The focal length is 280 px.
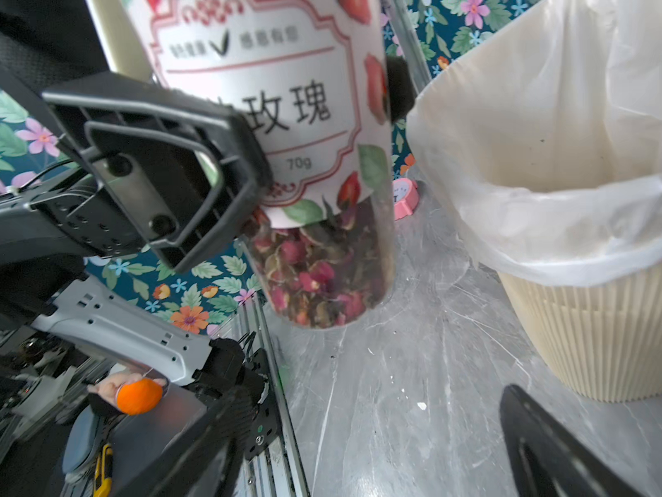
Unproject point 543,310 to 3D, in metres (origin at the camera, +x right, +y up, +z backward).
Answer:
(0.158, -0.043, -0.187)

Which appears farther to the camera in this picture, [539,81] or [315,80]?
[539,81]

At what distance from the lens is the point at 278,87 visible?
0.222ft

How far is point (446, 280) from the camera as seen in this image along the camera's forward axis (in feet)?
1.569

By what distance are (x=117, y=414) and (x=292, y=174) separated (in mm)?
1030

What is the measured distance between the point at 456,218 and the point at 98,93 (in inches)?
6.14

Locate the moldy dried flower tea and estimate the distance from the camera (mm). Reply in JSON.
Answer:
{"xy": [317, 276], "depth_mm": 102}

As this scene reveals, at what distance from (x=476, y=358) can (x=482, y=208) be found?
0.319 m

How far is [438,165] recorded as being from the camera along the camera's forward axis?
0.163 m

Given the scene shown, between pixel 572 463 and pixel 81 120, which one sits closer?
pixel 572 463

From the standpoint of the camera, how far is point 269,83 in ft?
0.221

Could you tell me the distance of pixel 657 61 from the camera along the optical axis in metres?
0.197

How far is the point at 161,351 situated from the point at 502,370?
48.7cm

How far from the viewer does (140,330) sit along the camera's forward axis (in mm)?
442

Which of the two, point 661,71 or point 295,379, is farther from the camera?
point 295,379

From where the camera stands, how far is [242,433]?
3.91 inches

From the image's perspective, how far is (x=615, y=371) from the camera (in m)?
0.201

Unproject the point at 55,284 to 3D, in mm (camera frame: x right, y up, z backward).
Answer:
(-333, -40, -391)
